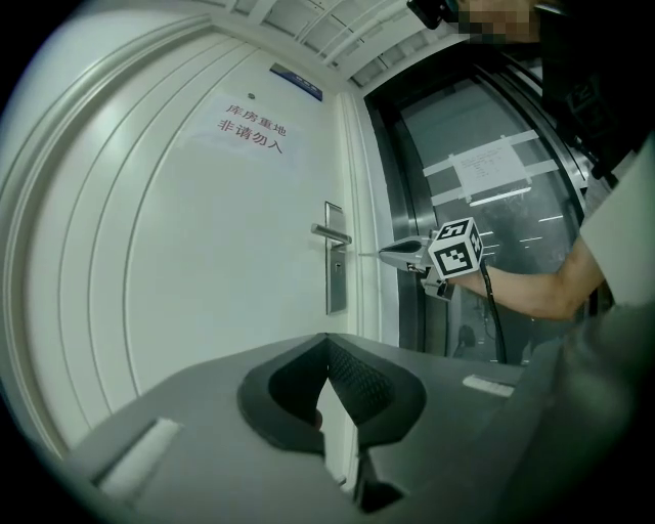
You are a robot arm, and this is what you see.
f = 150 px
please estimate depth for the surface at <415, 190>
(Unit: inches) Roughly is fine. 28 in
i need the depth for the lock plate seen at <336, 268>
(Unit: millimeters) 432 mm
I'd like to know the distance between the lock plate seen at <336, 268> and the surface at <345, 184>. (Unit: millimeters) 306 mm
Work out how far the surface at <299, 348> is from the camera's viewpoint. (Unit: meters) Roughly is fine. 0.08 m
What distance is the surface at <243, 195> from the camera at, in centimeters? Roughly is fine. 29 cm
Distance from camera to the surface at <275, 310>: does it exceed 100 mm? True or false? true
